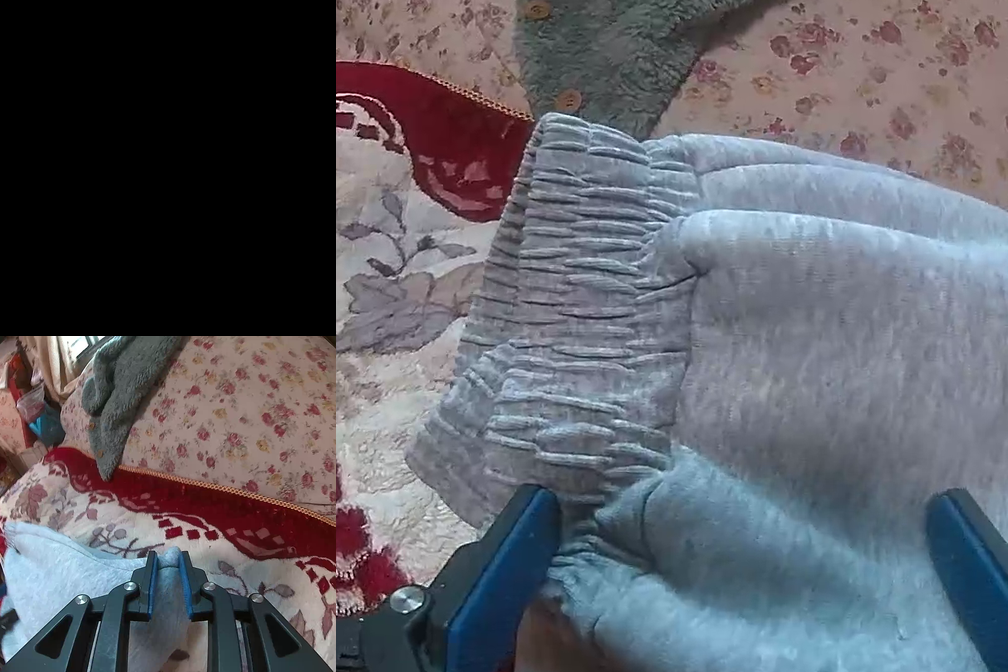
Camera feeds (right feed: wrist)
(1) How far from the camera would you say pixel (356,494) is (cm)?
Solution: Approximately 17.8 centimetres.
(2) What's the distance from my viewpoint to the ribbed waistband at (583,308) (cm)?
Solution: Approximately 12.7 centimetres.
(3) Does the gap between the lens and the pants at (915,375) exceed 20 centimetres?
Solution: No.
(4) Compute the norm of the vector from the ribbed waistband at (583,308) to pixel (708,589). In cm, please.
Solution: Approximately 7.3 centimetres.
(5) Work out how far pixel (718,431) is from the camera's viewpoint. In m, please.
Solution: Approximately 0.111 metres.
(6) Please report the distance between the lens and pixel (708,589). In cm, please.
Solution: Approximately 9.4 centimetres.
